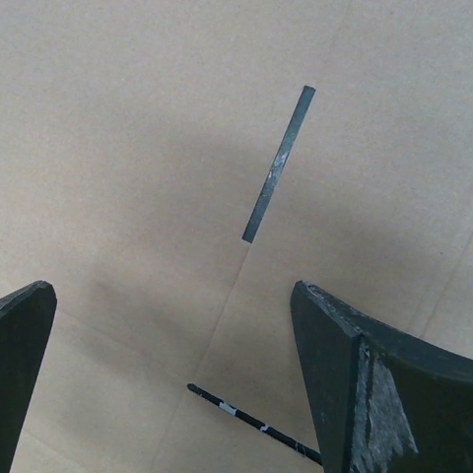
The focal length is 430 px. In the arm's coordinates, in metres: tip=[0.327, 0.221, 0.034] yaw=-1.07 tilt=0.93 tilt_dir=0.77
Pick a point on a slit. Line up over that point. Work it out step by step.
Slit: pixel (278, 163)
Where the gripper would land: (187, 286)
Offset right in the image ≈ 0.036 m
Offset up in the image ≈ 0.047 m
Image right, in the arm's axes = (cos(yaw), sin(yaw)) = (cos(-1.07), sin(-1.07)) = (0.480, -0.877)
Image up, in the arm's axes = (-sin(yaw), cos(yaw)) = (0.877, 0.480)
Move = offset right × image right + offset up × image up = 0.036 × (0.480, -0.877) + 0.047 × (0.877, 0.480) = (0.058, -0.009) m
Goal = tip + move = (0.327, 0.221) + (0.058, -0.009) = (0.385, 0.212) m
Length of the move = √(0.058² + (-0.009)²) = 0.059 m
Already lined up (within 0.02 m)? 0.059 ≥ 0.02, so no
